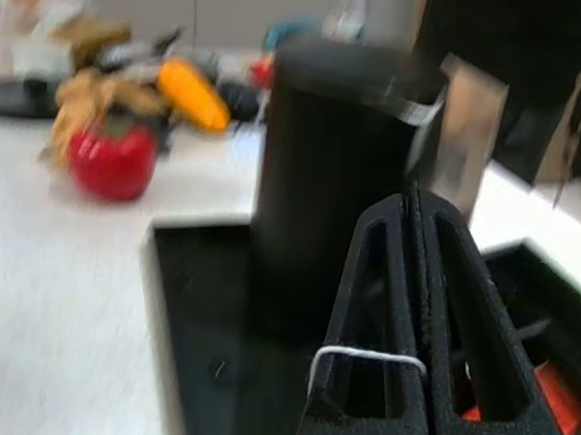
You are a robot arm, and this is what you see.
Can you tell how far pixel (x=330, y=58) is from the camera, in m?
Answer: It's 0.412 m away.
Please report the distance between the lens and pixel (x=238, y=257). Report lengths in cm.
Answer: Looks like 55.0 cm.
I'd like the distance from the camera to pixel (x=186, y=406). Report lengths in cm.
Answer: It's 38.1 cm away.
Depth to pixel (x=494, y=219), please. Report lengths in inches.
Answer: Its depth is about 26.0 in.
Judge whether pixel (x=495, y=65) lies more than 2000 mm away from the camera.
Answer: no
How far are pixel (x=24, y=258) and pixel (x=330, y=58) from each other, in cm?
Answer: approx 29.7 cm
